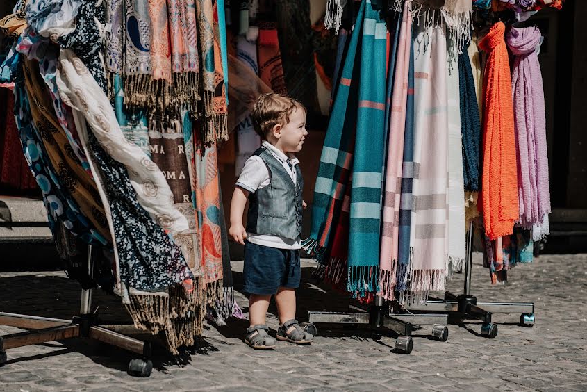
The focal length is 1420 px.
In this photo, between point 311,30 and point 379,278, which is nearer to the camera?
point 379,278

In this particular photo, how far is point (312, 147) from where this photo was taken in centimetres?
1341

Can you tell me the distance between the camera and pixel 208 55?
6027 mm

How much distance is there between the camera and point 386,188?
7158mm

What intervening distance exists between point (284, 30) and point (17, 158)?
2843 millimetres

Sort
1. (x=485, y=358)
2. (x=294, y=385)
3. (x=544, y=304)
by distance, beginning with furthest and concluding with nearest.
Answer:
(x=544, y=304) → (x=485, y=358) → (x=294, y=385)

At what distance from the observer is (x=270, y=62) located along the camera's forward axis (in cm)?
1046

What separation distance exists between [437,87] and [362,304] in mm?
1934

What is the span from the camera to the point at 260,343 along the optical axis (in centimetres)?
695

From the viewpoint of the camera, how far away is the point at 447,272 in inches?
286

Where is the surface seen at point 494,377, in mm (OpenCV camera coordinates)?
(897, 806, 6321)

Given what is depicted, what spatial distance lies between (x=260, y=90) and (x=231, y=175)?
180cm

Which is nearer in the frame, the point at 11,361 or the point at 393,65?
the point at 11,361

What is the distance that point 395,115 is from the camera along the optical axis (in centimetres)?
716

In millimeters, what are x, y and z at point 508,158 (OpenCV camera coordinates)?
(1202, -207, 7921)

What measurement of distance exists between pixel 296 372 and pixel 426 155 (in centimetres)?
158

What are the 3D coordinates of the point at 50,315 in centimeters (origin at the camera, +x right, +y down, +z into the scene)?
(-142, 69, 826)

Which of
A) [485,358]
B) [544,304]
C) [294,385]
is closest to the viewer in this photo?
[294,385]

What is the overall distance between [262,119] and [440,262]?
1.22 metres

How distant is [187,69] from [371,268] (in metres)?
1.79

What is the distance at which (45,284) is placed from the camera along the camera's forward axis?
10.4 meters

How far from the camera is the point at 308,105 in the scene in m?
11.7
